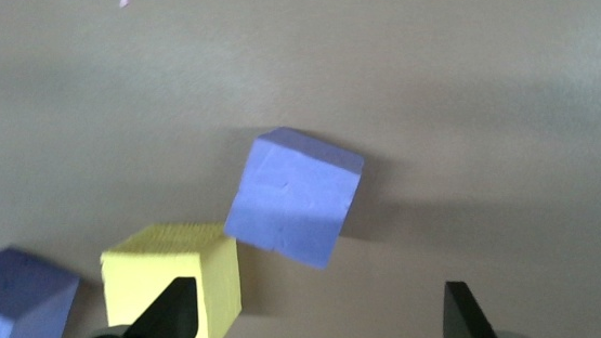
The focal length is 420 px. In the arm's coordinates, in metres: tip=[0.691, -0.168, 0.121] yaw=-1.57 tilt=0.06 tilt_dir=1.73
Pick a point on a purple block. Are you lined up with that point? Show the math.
Purple block: pixel (37, 290)
Going straight down, the gripper lands at: (335, 247)
Error right in the picture ≈ -0.204 m
Error up in the picture ≈ -0.043 m
Picture right, in the arm's axes = (cos(yaw), sin(yaw)) = (cos(-1.57), sin(-1.57)) = (0.001, -1.000)
Picture up, in the arm's axes = (-sin(yaw), cos(yaw)) = (1.000, 0.001)
Move = error right × picture right + error up × picture up = -0.204 × (0.001, -1.000) + (-0.043) × (1.000, 0.001) = (-0.043, 0.204) m
Goal = tip + move = (0.691, -0.168) + (-0.043, 0.204) = (0.648, 0.036) m
Distance to move = √((-0.043)² + 0.204²) = 0.208 m
Lined up (within 0.02 m)? 0.208 ≥ 0.02, so no
